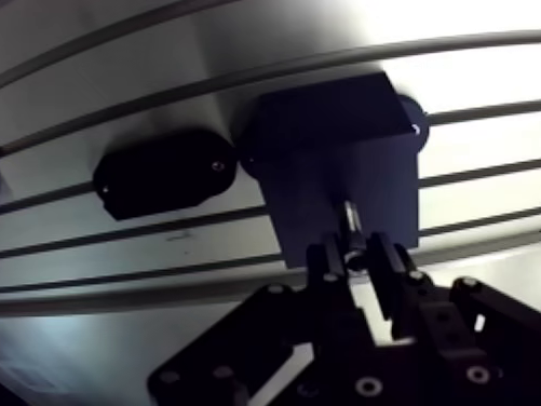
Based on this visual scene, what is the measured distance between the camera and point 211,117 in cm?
25.0

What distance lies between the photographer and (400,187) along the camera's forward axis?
192mm

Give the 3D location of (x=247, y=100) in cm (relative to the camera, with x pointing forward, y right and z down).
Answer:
(24.3, -1.4, -6.1)

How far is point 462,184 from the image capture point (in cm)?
27.5

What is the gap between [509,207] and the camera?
0.946 ft

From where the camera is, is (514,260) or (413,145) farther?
(514,260)

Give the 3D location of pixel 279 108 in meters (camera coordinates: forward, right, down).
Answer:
(0.219, 0.005, -0.051)

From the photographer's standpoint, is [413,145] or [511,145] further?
[511,145]

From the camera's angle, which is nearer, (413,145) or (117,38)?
(413,145)

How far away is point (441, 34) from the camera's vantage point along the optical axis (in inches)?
8.14

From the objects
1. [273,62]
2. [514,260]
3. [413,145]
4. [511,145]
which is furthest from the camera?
[514,260]

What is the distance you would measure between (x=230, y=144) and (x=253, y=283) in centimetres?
13.7

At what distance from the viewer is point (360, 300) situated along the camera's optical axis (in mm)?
347

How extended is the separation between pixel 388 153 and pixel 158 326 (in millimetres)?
290

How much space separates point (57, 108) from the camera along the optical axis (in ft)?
0.799

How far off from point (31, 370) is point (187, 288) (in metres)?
0.335

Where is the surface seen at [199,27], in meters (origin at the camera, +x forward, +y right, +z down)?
(0.212, -0.040, -0.097)

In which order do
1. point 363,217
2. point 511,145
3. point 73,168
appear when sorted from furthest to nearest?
point 73,168, point 511,145, point 363,217

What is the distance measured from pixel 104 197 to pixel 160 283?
117 mm

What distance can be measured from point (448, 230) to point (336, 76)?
0.529 ft

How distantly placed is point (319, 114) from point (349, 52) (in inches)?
2.00

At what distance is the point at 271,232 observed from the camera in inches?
12.20

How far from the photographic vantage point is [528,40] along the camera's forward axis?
0.206 metres
